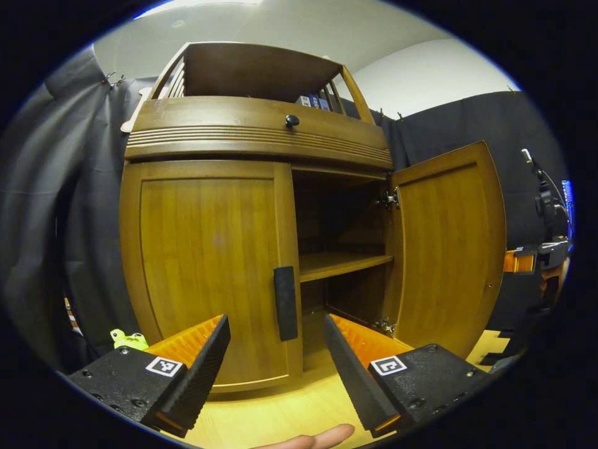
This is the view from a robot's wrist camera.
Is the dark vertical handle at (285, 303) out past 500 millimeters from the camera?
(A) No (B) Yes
(A)
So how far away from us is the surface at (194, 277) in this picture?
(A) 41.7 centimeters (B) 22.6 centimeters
(B)
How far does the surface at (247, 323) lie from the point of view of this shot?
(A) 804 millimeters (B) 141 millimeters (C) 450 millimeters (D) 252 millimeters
(D)
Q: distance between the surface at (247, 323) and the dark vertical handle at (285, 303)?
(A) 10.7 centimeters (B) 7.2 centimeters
(B)
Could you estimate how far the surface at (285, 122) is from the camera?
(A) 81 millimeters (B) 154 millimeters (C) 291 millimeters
(C)
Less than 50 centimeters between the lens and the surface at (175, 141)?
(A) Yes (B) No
(A)
